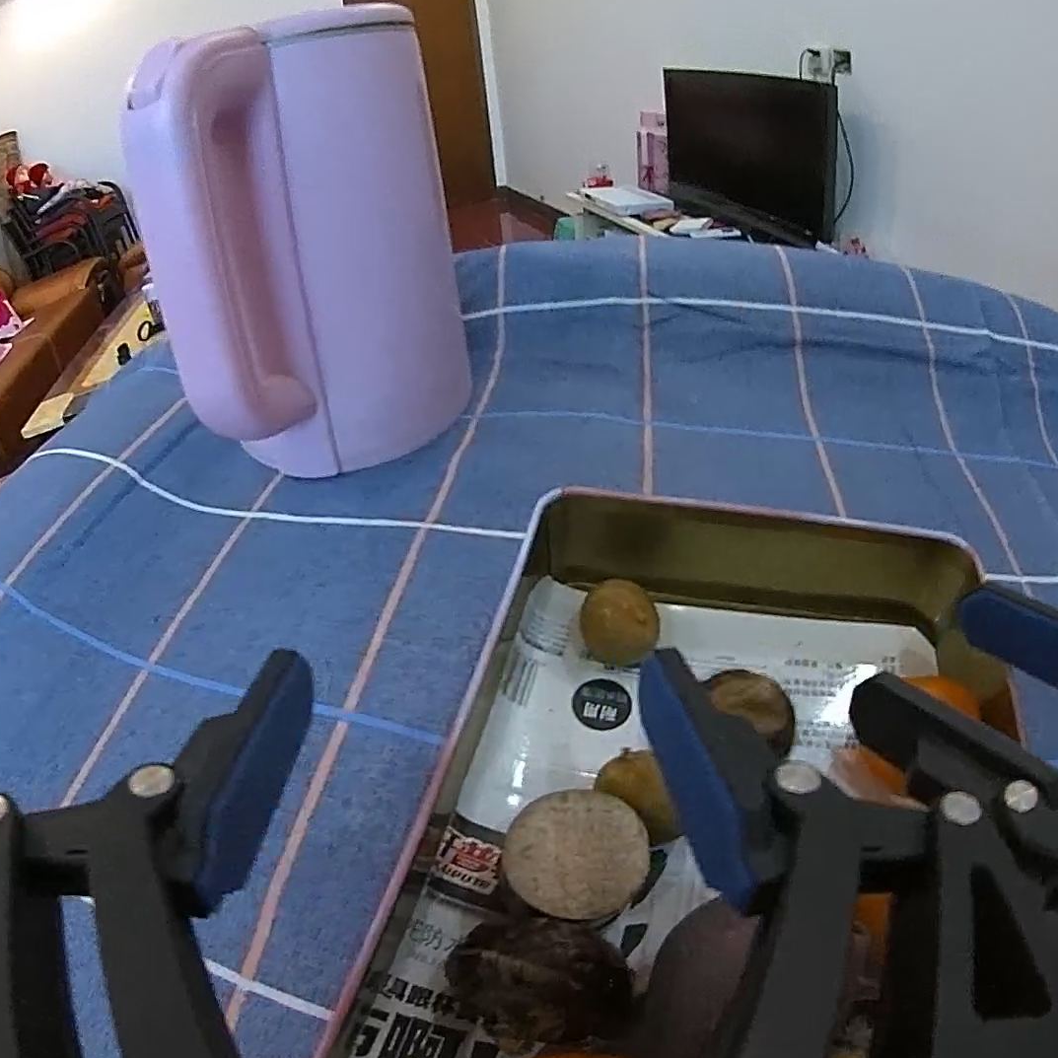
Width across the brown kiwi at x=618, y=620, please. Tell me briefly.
Somewhere near 25 mm.

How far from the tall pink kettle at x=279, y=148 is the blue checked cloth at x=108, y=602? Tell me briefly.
Somewhere around 199 mm.

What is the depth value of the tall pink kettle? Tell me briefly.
Depth: 192 mm.

